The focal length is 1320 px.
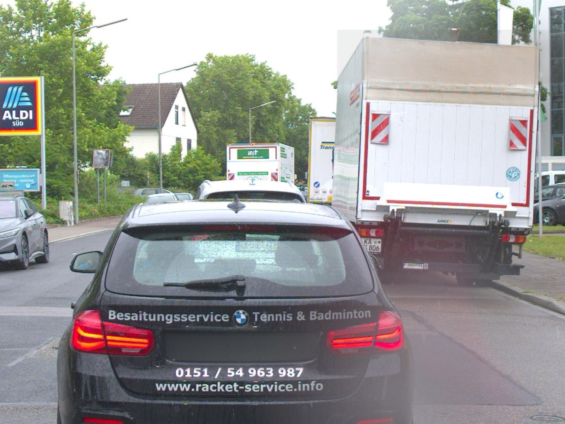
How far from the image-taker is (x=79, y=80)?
66779 millimetres

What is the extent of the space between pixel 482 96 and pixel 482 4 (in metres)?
54.9

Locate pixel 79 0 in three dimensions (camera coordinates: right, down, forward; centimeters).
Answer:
(-1021, -1055, 6625)

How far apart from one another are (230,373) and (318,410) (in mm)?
429

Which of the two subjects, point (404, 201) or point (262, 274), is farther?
point (404, 201)

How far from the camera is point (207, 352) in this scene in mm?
5817

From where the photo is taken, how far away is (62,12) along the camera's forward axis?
67.5 m

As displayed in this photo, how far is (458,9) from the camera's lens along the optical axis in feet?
259

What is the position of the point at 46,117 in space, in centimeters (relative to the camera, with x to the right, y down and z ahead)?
(-999, -399, 5569)

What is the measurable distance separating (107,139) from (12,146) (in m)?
4.97

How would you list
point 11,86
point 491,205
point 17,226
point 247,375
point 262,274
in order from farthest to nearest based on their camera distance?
point 11,86 → point 17,226 → point 491,205 → point 262,274 → point 247,375

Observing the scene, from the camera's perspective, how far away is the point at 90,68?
65.4m

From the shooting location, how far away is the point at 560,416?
29.3ft

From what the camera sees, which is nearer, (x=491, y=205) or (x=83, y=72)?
(x=491, y=205)

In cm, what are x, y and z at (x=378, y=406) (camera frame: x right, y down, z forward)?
(42, 85, 584)

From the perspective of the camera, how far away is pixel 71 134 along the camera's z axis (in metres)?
65.3

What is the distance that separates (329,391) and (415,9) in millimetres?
70475

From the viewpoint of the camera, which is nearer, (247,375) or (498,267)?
(247,375)

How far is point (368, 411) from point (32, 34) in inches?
2482

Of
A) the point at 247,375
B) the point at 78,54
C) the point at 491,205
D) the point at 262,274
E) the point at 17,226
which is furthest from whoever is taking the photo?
the point at 78,54

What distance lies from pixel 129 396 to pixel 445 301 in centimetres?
1354

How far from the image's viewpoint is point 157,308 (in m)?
5.80

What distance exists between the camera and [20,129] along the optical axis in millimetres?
55672
